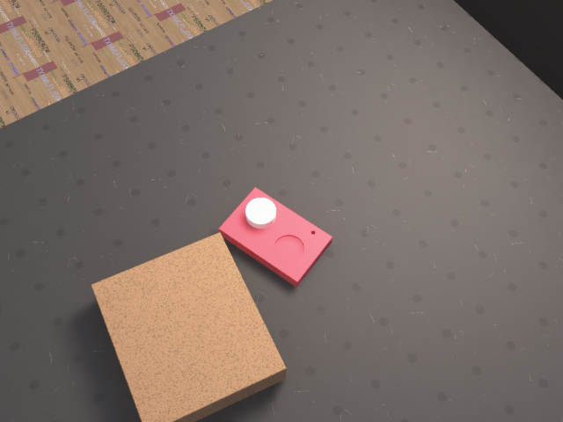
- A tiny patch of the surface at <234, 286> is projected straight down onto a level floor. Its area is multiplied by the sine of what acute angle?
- Roughly 90 degrees.
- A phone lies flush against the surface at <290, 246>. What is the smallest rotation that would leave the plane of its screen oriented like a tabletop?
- Roughly 0 degrees.
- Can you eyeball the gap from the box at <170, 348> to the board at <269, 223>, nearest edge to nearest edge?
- Roughly 1.4cm.
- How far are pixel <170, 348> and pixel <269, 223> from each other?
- Roughly 22.2cm.
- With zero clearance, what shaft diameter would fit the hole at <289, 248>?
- Roughly 4.2cm.
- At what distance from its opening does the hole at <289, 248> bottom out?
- Roughly 0.4cm.
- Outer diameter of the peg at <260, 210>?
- Roughly 4.2cm.
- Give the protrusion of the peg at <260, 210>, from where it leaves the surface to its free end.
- Roughly 1.3cm.
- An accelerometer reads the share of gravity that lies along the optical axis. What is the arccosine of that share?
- Roughly 29 degrees.
